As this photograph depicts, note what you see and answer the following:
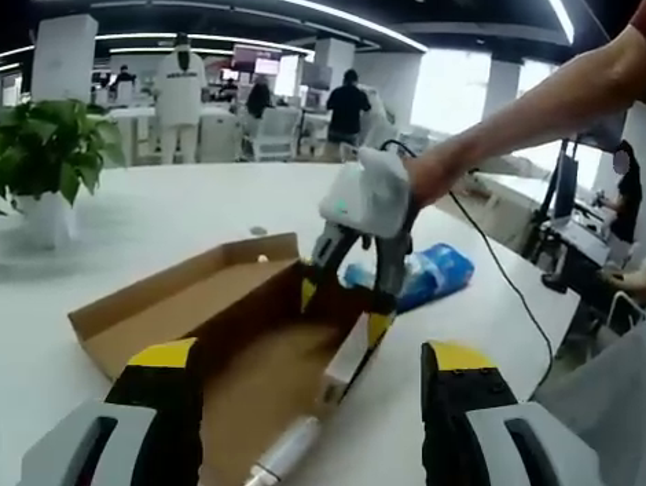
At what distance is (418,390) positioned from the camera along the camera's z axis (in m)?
0.334

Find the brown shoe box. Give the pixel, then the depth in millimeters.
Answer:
(183, 302), 349 millimeters

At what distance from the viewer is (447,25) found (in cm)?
369.7

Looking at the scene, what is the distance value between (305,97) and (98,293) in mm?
3921

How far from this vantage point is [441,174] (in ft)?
0.949

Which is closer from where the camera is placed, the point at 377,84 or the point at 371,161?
the point at 371,161

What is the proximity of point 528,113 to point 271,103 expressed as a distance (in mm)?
2939

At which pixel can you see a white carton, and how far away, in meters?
(337,375), 0.269 meters

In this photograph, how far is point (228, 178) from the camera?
3.089 feet

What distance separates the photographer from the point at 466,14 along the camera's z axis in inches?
124.18

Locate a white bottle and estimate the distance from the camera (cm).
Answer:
[286, 450], 21.9 cm

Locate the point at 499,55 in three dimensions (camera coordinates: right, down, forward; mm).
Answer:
(3326, -3300, 3777)

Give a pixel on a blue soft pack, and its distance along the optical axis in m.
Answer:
(428,274), 0.493 m

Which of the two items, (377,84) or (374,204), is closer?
(374,204)

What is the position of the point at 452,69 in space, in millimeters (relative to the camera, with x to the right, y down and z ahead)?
(2646, -3345, 4610)

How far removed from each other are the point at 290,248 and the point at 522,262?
0.724 m

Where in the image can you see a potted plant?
[39, 157]

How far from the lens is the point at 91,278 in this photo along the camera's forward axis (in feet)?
1.242

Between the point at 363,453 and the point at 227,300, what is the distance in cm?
23.0

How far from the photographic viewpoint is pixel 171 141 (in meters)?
2.413

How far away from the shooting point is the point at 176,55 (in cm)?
200.5

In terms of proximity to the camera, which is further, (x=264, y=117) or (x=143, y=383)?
(x=264, y=117)
